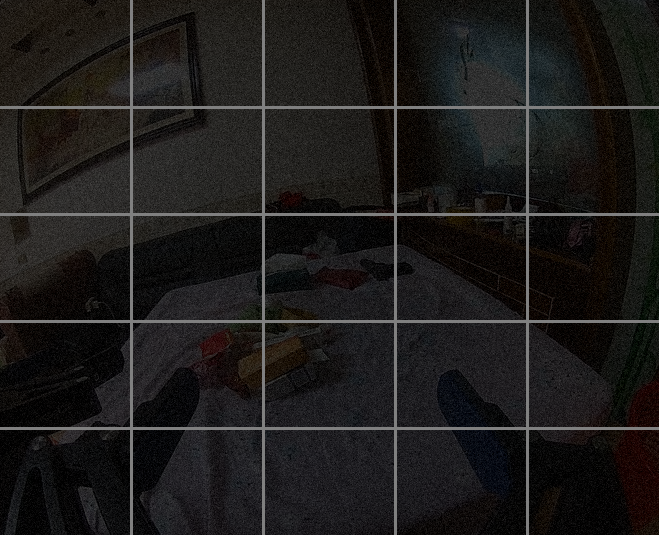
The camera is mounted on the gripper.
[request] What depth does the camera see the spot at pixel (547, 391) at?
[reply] 31.4 centimetres
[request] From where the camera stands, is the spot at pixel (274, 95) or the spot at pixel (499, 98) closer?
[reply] The spot at pixel (499, 98)
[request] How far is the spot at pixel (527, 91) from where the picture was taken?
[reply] 63.8 centimetres
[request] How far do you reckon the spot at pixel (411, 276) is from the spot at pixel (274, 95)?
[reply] 170.0 centimetres
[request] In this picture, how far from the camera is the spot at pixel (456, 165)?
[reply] 119.0 centimetres
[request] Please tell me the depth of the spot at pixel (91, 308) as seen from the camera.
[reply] 155.1 centimetres
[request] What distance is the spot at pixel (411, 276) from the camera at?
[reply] 80.9 centimetres
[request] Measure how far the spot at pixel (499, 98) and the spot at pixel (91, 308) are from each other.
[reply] 254.6 centimetres
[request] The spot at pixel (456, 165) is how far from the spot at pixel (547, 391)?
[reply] 111.4 centimetres
